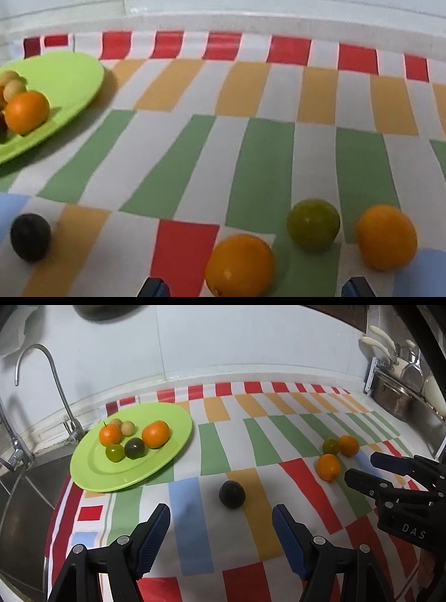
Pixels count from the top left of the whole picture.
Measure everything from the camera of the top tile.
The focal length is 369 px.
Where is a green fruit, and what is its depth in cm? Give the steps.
Position in the image: (313, 225)
Edge pixels: (289, 210), (335, 237)
Span in the image = sqrt((335 - 289)^2 + (237 - 210)^2) = 53 px
Physical span ≈ 2.8 cm
Depth = focal length * physical span / span in the image = 369 * 2.8 / 53 = 19.5 cm
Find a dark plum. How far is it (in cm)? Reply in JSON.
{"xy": [31, 236], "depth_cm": 18.1}
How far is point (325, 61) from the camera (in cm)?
37.1
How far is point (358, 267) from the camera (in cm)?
19.0
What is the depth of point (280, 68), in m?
0.362
